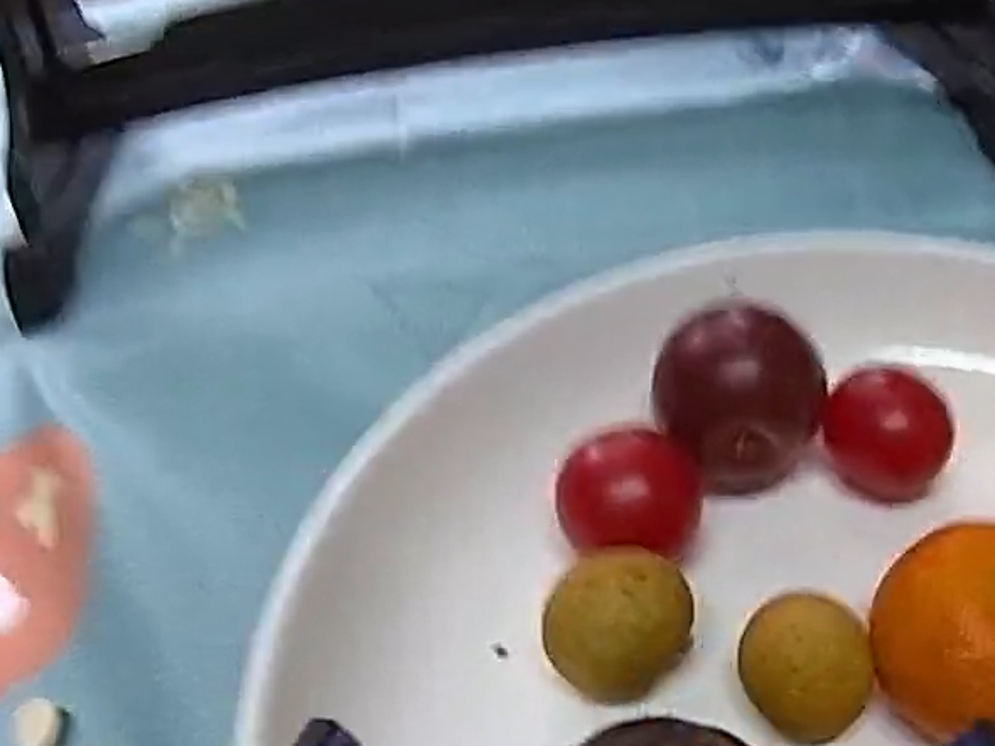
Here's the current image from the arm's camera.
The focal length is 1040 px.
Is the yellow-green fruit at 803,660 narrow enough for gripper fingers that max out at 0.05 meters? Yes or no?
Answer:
Yes
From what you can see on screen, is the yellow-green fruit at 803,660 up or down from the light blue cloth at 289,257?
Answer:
Down
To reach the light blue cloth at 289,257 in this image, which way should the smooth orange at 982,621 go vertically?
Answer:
Up
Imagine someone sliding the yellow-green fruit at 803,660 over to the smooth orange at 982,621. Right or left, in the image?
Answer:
Right
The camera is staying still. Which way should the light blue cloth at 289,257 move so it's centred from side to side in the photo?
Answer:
Right
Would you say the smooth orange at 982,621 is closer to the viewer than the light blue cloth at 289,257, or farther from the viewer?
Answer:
Closer
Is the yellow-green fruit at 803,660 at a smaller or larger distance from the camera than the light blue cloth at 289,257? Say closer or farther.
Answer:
Closer
